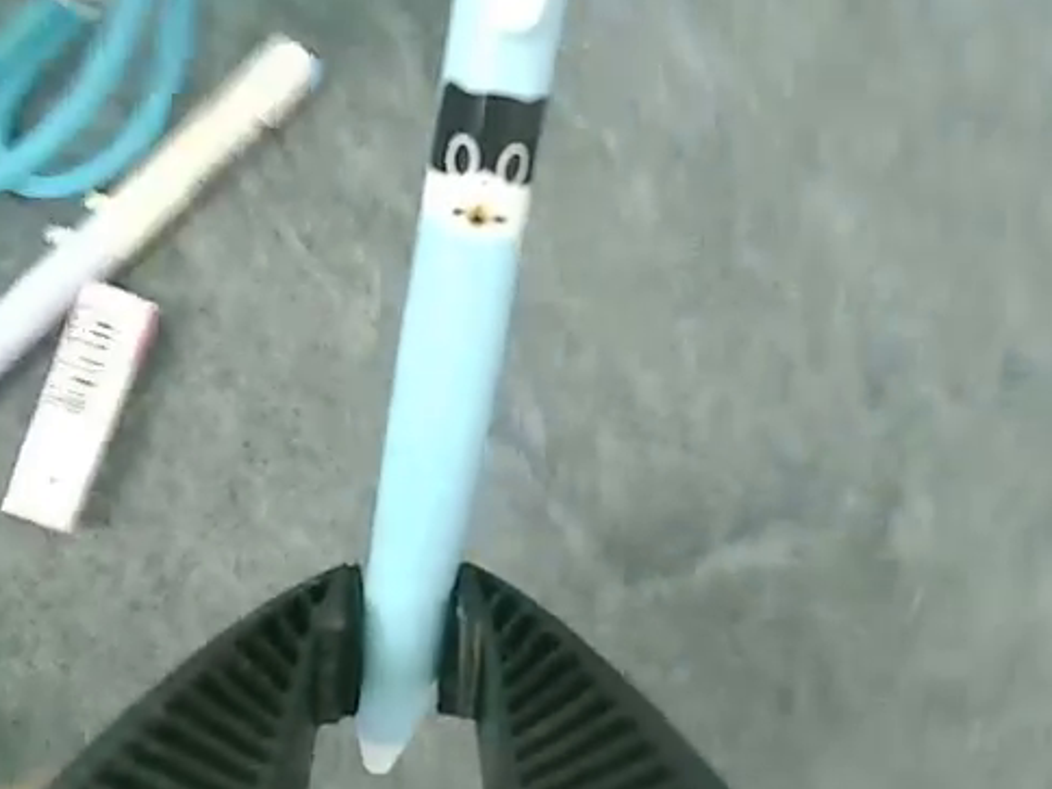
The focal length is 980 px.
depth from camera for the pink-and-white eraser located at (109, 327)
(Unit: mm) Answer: 231 millimetres, roughly.
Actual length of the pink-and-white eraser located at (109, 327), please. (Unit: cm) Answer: Around 5.8 centimetres long.
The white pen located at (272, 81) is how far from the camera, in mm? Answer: The camera is 246 millimetres from the white pen located at (272, 81).
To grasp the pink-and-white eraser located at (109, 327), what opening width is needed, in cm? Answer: That'd be about 1.8 centimetres.
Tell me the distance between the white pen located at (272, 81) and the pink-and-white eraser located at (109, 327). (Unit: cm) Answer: Roughly 7.4 centimetres.
